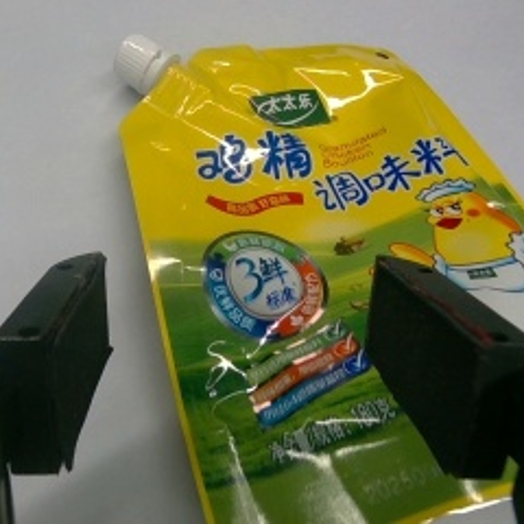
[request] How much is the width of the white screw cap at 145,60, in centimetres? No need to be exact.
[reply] 2 centimetres.
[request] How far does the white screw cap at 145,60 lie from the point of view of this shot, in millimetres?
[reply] 200 millimetres.
